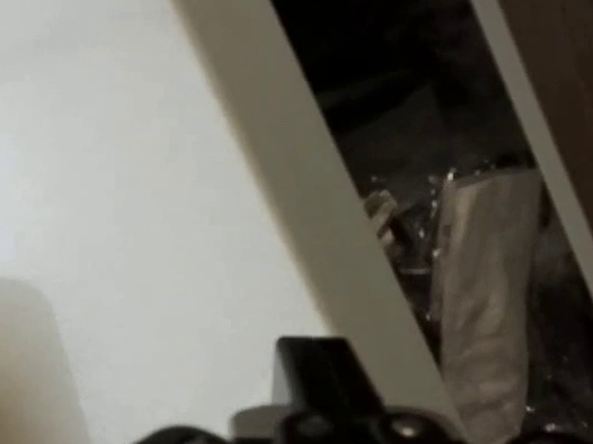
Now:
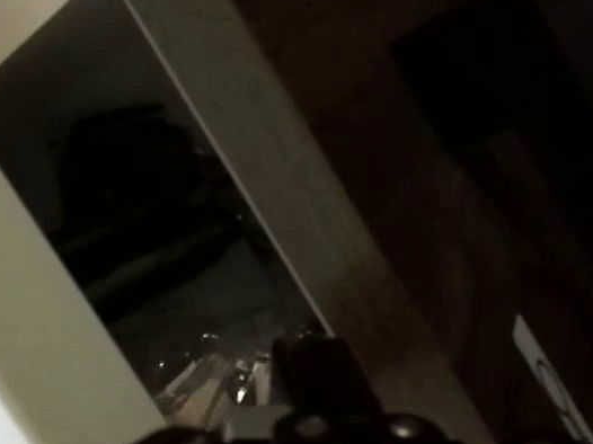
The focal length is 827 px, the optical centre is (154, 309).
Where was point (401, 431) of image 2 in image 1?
on the gripper
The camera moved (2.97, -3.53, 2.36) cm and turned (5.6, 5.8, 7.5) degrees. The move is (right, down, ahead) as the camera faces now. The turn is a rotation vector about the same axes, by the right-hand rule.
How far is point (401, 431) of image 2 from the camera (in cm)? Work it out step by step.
In image 1: it moves with the camera, so can't triangulate
Depth by eye ≈ 12.8 cm
